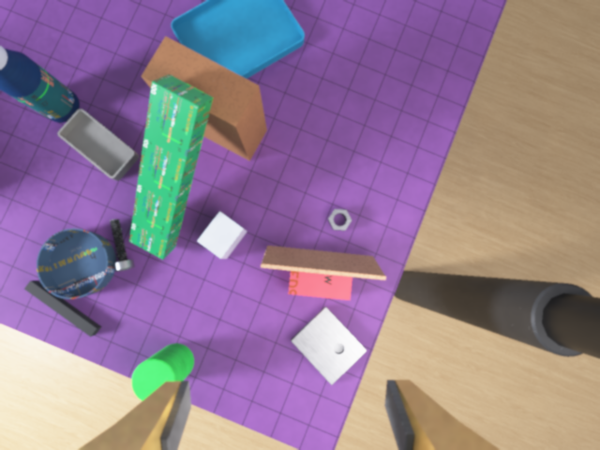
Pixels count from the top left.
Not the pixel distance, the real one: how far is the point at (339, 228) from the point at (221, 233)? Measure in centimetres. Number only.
14.6

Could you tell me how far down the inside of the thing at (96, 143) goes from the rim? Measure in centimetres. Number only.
1.4

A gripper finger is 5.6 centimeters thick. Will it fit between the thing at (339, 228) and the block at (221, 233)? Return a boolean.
true

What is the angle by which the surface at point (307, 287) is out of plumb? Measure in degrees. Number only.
90

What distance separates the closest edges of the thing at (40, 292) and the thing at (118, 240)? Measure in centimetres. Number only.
6.8

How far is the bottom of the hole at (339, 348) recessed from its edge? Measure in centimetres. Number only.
0.8

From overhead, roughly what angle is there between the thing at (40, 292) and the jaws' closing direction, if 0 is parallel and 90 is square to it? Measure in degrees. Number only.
35

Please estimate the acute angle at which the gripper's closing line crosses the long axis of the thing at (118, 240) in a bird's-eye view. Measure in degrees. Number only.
76

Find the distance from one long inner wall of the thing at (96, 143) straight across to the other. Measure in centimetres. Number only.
4.0

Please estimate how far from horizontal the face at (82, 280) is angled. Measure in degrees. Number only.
0

